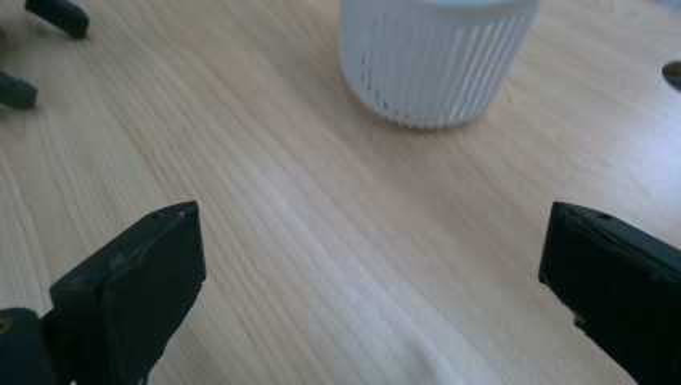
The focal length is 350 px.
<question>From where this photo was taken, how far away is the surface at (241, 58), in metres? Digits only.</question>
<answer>0.274</answer>
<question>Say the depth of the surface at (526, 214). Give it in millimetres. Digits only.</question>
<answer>199</answer>
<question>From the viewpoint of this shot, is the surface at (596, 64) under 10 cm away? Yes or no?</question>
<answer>No.</answer>
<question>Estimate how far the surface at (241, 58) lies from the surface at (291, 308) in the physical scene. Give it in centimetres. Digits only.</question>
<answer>20.1</answer>
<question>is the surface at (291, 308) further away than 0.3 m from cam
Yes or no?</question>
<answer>No.</answer>
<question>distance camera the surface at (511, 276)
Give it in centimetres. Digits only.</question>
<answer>17.9</answer>
